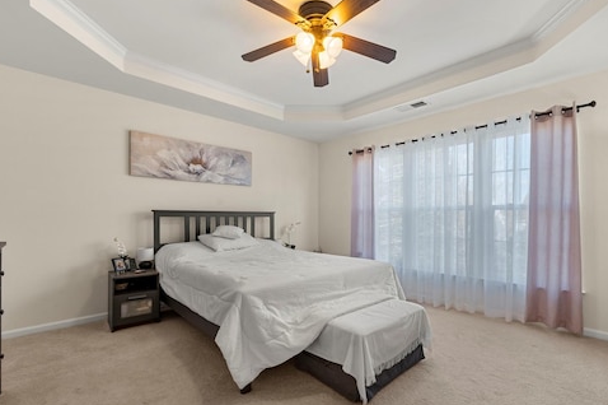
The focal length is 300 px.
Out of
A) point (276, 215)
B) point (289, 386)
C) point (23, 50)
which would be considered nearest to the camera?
point (289, 386)

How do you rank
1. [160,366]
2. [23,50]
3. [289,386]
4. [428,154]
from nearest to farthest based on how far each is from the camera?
[289,386] < [160,366] < [23,50] < [428,154]

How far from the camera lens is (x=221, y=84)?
12.6 feet

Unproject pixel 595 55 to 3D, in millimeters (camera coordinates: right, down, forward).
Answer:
(2530, -1261, 2442)

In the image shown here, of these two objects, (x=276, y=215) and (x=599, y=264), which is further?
(x=276, y=215)

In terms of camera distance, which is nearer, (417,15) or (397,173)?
(417,15)

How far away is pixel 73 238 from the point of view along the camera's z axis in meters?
3.39

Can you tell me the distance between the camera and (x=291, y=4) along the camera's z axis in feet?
7.76

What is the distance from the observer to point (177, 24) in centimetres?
272

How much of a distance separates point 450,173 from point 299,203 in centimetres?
261

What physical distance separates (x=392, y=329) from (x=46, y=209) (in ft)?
11.5

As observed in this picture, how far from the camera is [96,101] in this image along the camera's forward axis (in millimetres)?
3583

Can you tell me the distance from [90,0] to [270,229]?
10.6 feet

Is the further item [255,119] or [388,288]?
[255,119]

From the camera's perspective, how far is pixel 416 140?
4102 millimetres

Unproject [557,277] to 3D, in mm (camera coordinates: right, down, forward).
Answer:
(2570, 754, 2746)

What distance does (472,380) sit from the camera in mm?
1953

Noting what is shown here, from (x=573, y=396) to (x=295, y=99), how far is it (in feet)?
13.5

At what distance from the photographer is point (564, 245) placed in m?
2.73

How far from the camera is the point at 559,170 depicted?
282cm

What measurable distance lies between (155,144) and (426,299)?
4.00m

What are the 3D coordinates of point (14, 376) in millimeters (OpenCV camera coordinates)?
(-2026, 1244, 2268)

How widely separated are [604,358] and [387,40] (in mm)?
3276
